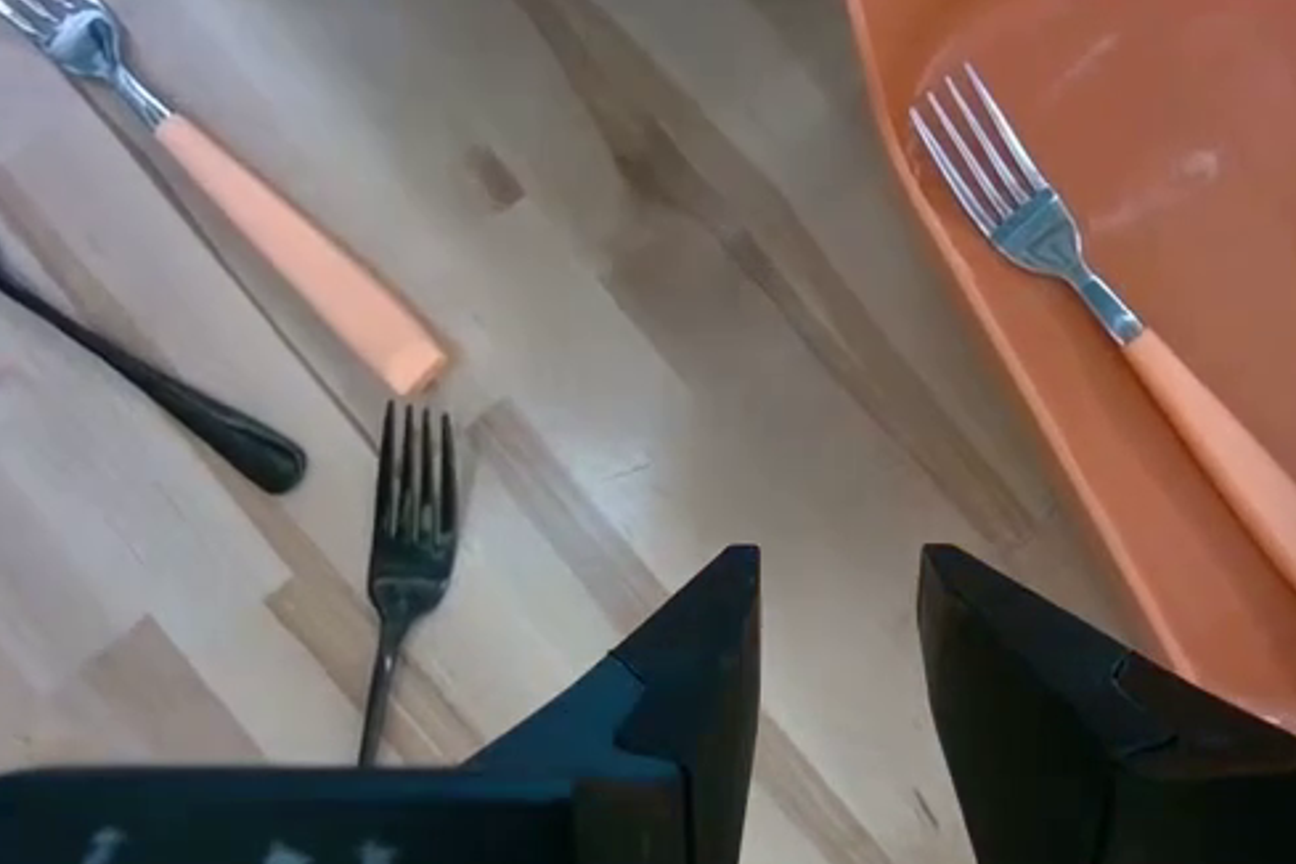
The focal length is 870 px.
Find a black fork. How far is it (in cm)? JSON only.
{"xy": [406, 539], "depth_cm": 26.4}
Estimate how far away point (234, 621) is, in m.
0.27
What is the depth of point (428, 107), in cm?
26.4
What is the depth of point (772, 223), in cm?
26.3
